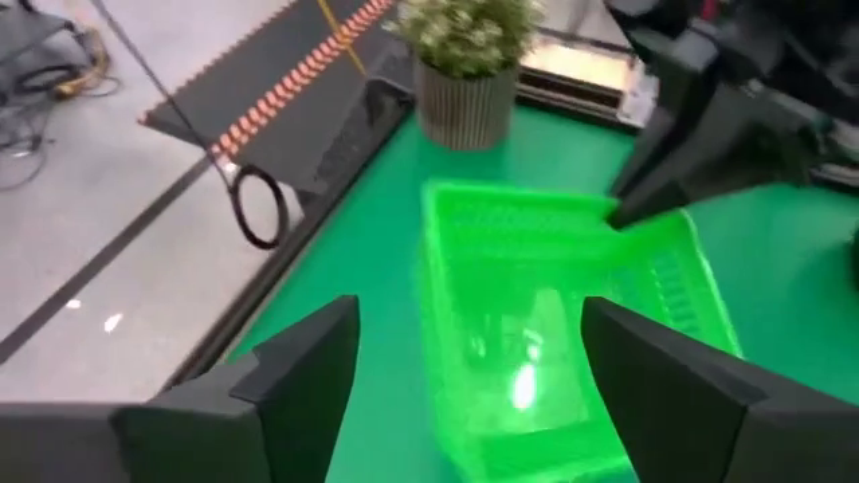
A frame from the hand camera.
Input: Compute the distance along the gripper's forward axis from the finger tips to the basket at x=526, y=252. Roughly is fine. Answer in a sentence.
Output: In the gripper's forward direction, the gap from the tips to the basket at x=526, y=252 measures 0.11 metres.
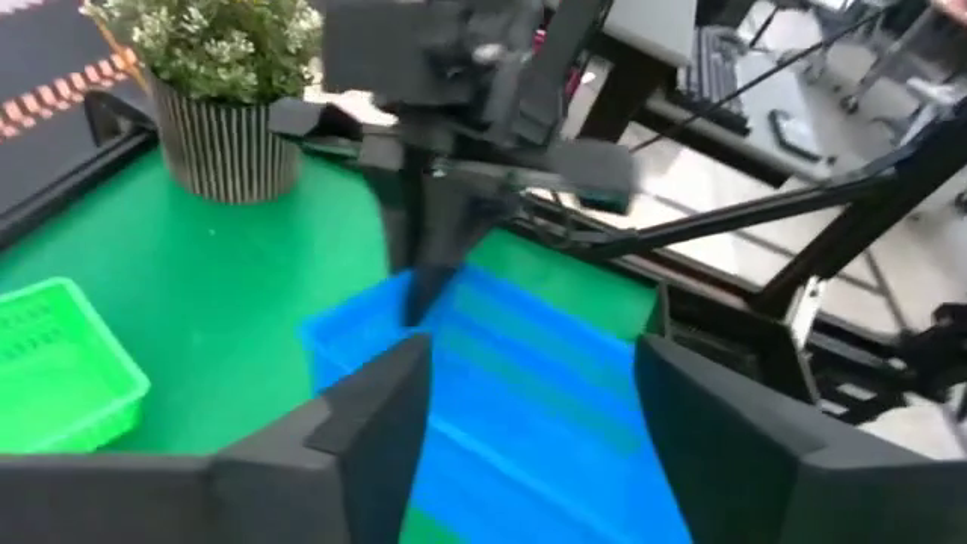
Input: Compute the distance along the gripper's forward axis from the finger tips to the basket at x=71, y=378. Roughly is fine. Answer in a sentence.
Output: In the gripper's forward direction, the gap from the tips to the basket at x=71, y=378 measures 0.20 metres.
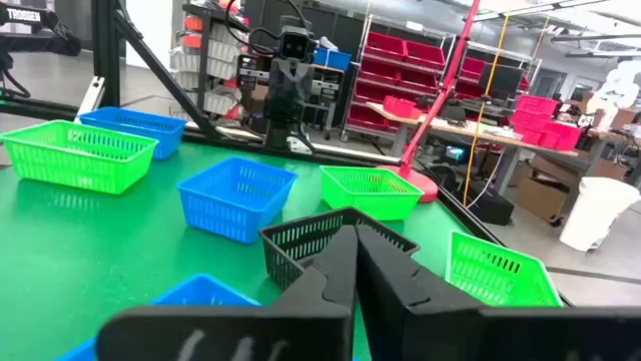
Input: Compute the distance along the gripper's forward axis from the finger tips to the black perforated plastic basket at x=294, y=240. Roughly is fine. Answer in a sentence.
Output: In the gripper's forward direction, the gap from the tips to the black perforated plastic basket at x=294, y=240 measures 0.23 metres.
